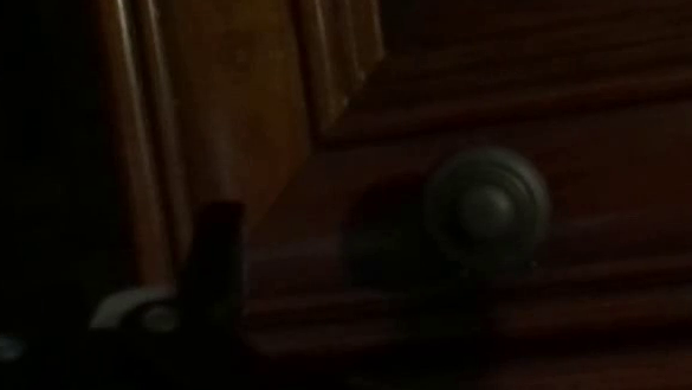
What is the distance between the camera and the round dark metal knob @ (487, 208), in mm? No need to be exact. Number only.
187

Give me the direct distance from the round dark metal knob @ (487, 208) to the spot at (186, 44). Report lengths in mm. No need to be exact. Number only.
89

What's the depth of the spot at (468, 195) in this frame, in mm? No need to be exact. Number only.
188

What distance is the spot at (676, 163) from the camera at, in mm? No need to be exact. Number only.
207

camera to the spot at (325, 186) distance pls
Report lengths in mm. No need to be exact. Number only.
220

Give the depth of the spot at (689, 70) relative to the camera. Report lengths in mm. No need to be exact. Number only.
204

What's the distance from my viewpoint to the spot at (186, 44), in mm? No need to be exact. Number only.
219

